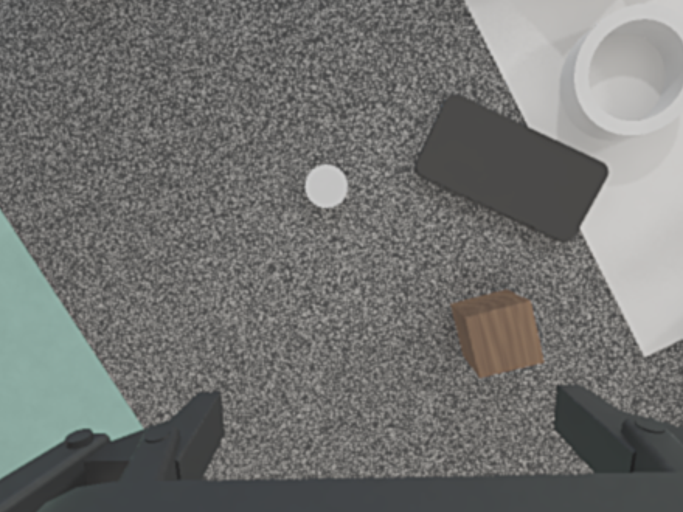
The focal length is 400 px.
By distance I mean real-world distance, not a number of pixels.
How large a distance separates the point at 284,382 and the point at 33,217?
0.945ft

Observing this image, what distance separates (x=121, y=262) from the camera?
14.98 inches

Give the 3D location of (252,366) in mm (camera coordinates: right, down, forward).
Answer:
(-89, 111, 385)

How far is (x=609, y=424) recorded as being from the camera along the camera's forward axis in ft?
0.26

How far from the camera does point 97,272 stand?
0.38 meters

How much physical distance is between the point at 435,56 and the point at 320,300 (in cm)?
23.8

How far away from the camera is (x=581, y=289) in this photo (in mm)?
365

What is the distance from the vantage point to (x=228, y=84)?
1.183 ft

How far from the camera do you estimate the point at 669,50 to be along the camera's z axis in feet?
1.09

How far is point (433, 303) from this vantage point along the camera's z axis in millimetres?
372

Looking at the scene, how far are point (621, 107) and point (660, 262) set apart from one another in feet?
0.47

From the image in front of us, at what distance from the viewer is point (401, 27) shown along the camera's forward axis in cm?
35.0

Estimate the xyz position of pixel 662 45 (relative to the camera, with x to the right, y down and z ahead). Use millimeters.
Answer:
(263, -171, 336)
